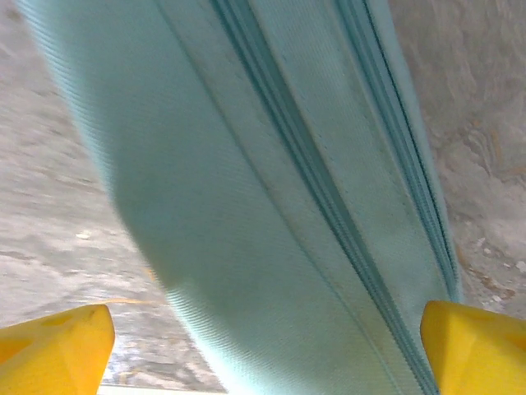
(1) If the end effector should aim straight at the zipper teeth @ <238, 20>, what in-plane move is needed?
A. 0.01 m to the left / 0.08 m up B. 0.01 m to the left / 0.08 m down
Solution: A.
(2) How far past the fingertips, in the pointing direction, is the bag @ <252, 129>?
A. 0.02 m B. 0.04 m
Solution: B.
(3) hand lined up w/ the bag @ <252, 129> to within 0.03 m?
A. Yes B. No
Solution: B.
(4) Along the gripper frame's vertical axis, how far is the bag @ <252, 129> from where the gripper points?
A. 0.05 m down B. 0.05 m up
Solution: B.
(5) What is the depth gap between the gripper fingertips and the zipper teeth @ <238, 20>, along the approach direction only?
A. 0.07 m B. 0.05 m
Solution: B.
